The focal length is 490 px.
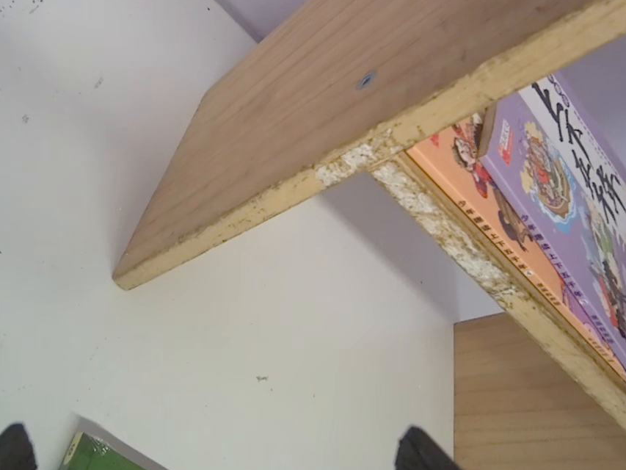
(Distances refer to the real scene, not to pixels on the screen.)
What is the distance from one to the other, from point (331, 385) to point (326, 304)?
66 millimetres

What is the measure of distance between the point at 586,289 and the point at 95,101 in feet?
1.071

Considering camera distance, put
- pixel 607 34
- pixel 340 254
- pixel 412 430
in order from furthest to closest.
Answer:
pixel 340 254 > pixel 607 34 > pixel 412 430

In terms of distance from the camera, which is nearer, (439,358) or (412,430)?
(412,430)

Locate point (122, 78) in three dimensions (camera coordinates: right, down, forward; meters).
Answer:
(-0.157, -0.120, 0.374)

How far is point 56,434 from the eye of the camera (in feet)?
0.894

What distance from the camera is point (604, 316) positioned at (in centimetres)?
27.9

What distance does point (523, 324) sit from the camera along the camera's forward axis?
10.09 inches

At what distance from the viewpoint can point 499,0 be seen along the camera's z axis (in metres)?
0.175

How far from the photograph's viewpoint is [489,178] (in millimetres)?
236

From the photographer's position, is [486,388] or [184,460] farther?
[486,388]

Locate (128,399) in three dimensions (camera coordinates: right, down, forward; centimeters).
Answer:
(-11.8, 9.7, 31.0)

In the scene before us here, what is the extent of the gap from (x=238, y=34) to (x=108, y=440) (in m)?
0.386

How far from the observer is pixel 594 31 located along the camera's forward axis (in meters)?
0.148

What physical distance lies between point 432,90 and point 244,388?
0.274 meters

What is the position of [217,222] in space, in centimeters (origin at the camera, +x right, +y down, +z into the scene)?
(-5.0, -0.6, 25.0)

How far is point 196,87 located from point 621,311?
1.111 ft

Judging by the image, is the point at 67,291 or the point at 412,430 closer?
the point at 412,430

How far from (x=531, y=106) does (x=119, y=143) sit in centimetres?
27.4

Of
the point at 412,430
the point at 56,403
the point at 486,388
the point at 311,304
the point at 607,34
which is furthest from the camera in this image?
the point at 486,388

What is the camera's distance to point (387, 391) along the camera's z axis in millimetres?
509

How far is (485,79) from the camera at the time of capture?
165 mm

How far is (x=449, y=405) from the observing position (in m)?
0.579
